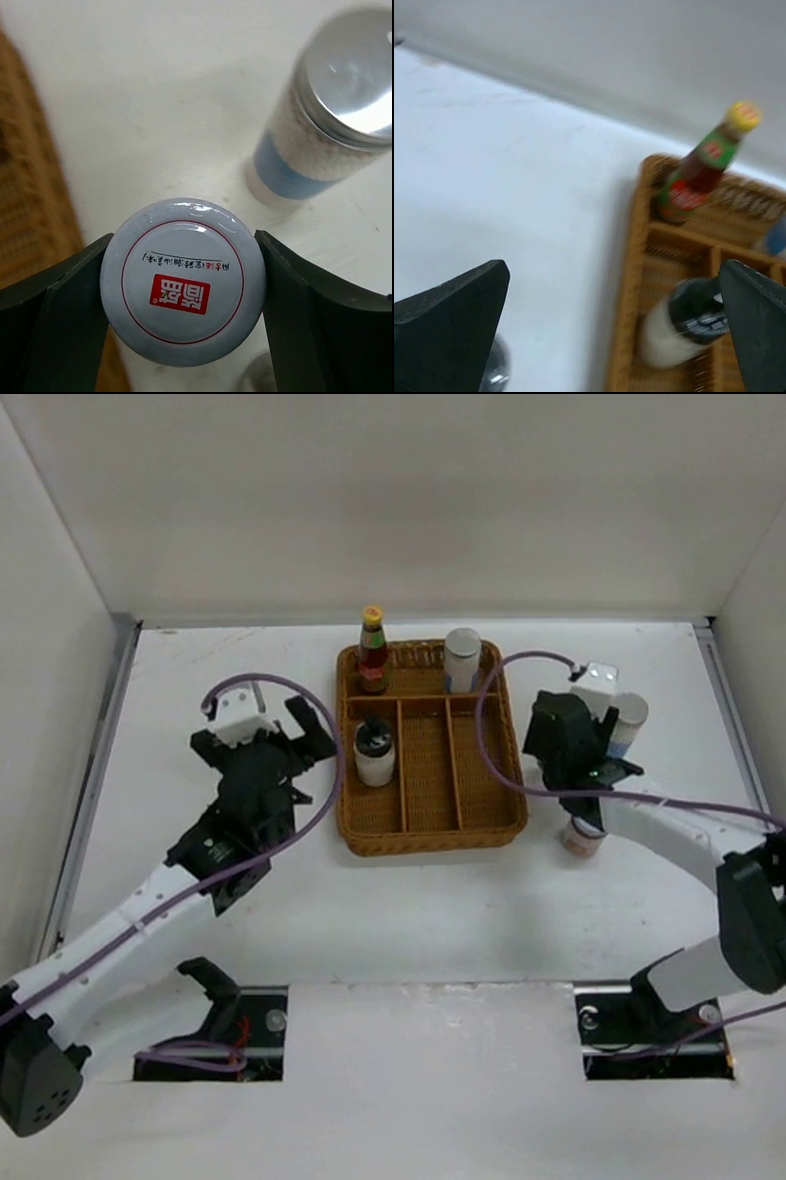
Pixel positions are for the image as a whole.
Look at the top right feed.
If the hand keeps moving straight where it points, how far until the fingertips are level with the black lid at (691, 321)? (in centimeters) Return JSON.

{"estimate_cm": 5.4}

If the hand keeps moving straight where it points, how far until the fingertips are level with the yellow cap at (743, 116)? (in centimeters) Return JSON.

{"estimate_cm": 23.1}

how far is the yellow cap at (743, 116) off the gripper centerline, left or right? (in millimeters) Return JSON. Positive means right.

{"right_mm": 124}

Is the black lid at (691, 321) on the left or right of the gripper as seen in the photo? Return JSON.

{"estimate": "right"}

